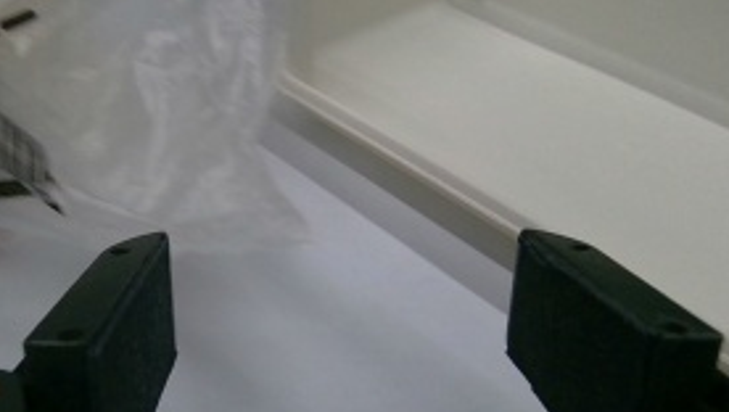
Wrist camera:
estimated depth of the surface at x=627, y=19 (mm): 334
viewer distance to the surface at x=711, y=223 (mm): 251
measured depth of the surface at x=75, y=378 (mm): 62
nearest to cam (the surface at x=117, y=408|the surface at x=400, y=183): surface at x=117, y=408
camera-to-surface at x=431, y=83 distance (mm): 292
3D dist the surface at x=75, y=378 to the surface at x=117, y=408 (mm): 9
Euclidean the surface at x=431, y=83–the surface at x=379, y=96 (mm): 33
